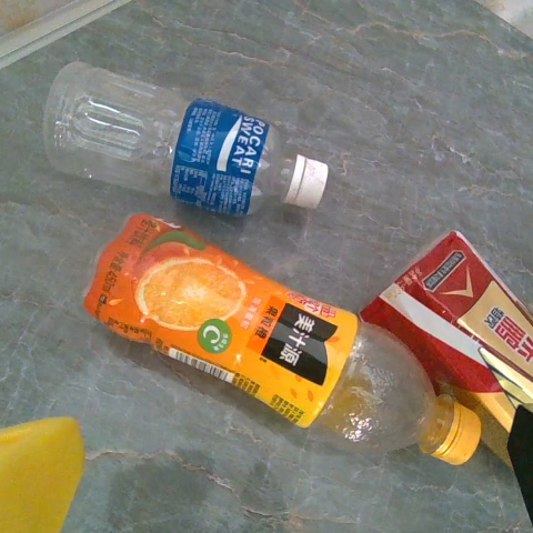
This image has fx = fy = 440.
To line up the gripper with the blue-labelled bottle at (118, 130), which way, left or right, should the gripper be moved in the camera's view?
left
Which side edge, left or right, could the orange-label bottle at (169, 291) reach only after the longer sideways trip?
right
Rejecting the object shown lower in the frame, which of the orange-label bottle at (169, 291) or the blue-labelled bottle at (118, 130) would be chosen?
the blue-labelled bottle
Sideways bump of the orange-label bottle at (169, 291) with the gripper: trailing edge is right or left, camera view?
right
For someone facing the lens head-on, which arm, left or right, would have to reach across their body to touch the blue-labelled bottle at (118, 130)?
left
